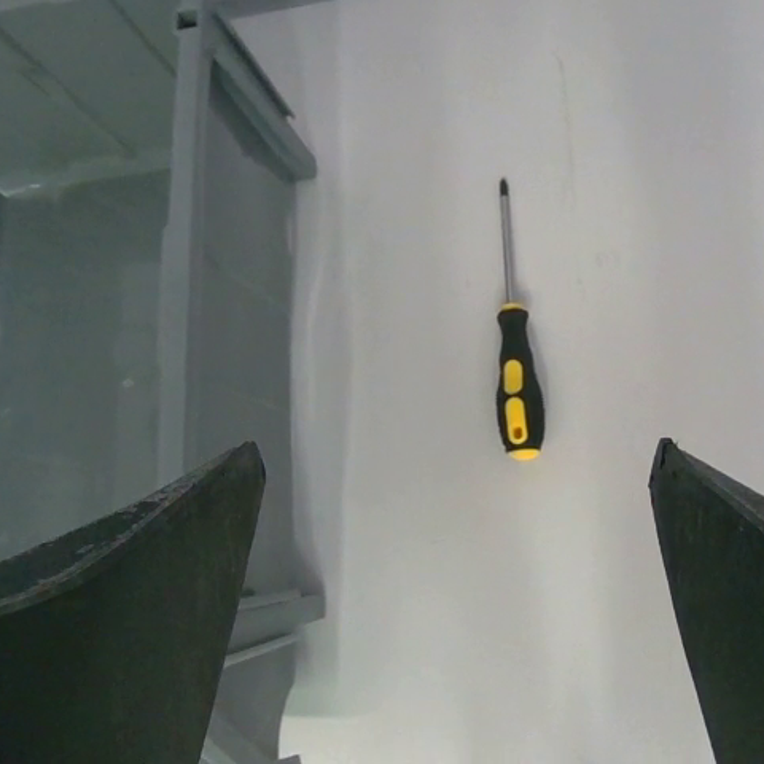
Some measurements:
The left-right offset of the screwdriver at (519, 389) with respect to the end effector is 1.5 inches right.
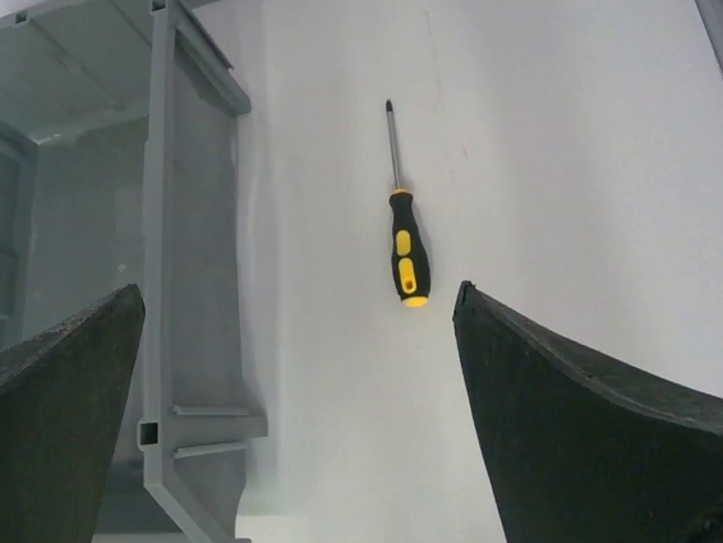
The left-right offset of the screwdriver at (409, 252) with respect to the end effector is 3.5 inches right.
